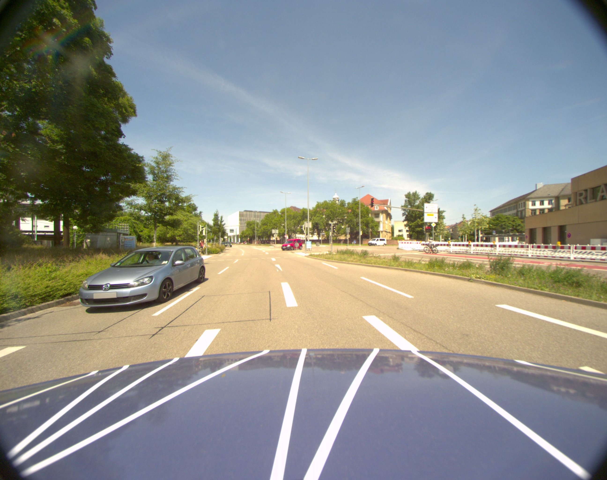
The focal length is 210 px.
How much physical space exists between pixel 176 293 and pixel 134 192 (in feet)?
38.0

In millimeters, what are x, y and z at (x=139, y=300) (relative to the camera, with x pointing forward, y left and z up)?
(4979, 3846, -1358)

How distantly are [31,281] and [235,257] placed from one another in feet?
55.4

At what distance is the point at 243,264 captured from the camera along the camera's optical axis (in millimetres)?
15313

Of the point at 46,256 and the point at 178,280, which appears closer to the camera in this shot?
the point at 178,280

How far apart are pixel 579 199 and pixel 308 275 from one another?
29404mm

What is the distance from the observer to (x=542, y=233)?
26.5m

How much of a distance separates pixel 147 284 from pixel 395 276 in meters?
8.48

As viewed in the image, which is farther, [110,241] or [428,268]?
[110,241]

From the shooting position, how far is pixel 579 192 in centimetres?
2073

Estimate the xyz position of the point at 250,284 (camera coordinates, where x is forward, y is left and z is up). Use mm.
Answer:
(8312, 2120, -1649)

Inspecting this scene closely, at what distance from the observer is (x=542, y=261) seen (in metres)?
13.6

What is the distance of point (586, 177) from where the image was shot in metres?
19.9

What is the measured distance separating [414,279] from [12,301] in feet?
37.3

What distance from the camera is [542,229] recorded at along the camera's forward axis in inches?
1044

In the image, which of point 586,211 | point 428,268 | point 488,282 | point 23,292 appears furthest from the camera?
point 586,211

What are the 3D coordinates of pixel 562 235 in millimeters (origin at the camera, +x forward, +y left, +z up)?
(23612, -28514, 744)

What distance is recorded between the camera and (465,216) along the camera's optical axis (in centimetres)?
4171

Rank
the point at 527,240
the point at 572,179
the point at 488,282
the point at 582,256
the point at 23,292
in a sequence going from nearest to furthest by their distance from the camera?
the point at 23,292 < the point at 488,282 < the point at 582,256 < the point at 572,179 < the point at 527,240

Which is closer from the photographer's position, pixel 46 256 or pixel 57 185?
pixel 57 185

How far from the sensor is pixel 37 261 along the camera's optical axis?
1223 centimetres

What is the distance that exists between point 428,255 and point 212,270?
59.7ft

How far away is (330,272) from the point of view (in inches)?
413
